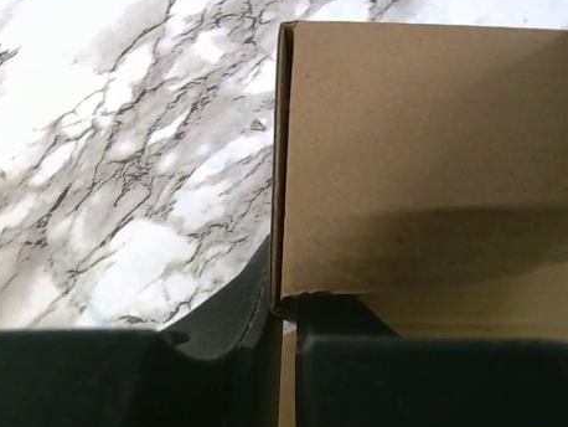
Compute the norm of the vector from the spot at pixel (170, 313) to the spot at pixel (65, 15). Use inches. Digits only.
5.8
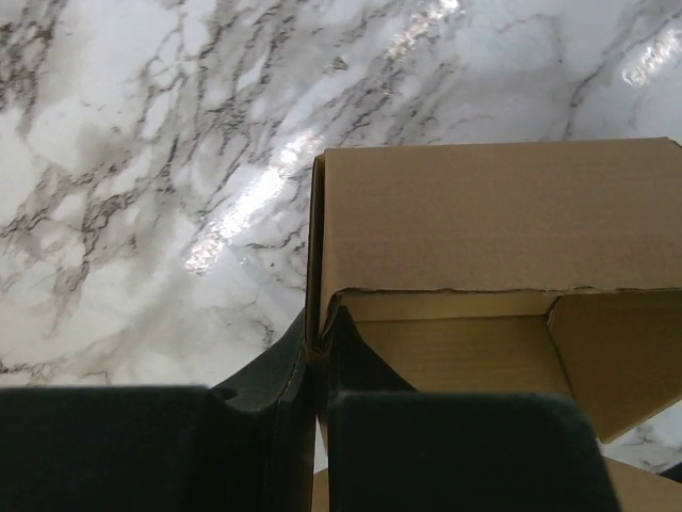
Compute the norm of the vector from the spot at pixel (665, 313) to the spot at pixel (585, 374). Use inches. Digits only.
2.0
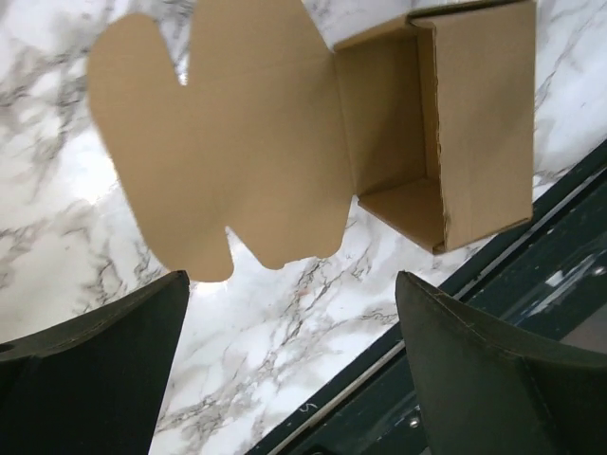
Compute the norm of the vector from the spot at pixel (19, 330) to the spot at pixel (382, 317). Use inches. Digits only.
11.6
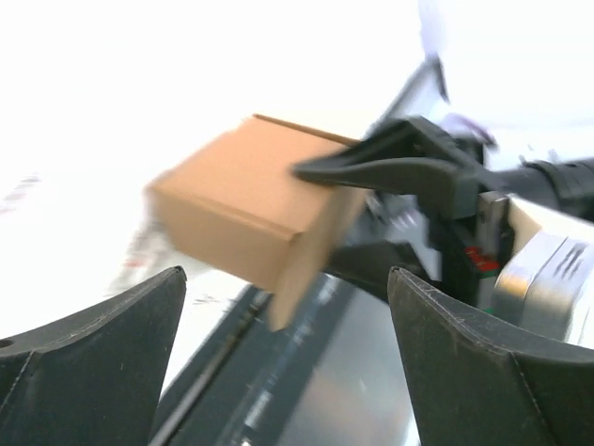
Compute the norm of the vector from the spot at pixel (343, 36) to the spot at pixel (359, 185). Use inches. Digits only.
12.6
